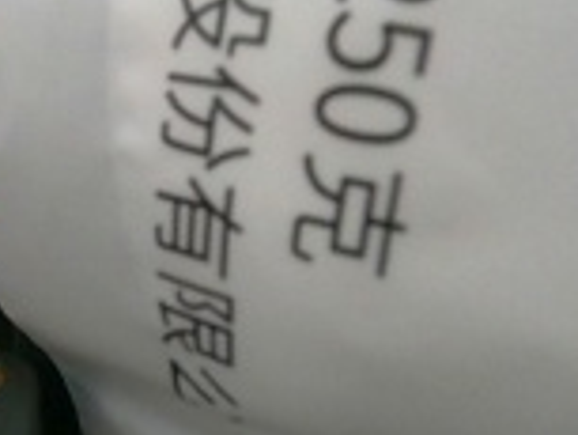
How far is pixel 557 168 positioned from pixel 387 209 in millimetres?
10

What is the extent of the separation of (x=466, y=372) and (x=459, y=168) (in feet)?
0.043

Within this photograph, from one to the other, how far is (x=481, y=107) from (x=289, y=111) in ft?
0.039

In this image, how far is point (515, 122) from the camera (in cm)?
5.0

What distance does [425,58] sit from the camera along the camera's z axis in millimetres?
51

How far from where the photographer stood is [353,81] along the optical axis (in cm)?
5.3

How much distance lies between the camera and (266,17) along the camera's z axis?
54 millimetres

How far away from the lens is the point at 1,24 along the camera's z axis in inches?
2.60

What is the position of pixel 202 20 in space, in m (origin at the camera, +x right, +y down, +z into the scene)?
(-0.006, -0.014, 0.056)

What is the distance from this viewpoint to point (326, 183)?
0.180 ft

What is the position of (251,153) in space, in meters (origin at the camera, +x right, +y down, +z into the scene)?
(-0.003, -0.004, 0.057)

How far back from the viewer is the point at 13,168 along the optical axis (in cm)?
6.8

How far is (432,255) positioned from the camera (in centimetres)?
5.3

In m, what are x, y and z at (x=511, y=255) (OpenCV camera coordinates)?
(0.013, 0.002, 0.051)

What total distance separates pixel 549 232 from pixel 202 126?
0.076 ft

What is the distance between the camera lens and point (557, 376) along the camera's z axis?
0.052m
